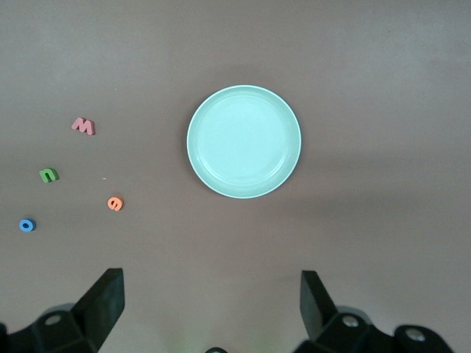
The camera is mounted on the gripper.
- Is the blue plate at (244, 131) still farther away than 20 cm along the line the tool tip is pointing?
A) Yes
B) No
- A) Yes
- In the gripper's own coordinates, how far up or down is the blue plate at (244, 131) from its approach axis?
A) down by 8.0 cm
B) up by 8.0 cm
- B) up by 8.0 cm
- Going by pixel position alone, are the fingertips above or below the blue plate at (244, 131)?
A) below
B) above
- A) below
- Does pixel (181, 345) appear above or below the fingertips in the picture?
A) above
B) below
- B) below
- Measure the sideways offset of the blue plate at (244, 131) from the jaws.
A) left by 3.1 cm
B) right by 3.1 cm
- B) right by 3.1 cm
